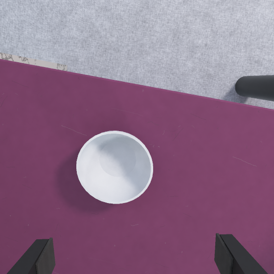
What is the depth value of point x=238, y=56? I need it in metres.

1.028 metres

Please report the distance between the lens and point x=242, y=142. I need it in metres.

0.350 metres

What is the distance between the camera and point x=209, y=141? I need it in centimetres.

35.2 centimetres

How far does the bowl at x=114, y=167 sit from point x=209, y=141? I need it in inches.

5.9 inches

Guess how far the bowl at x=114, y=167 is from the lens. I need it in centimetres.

36.2 centimetres

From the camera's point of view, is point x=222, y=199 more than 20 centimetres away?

yes

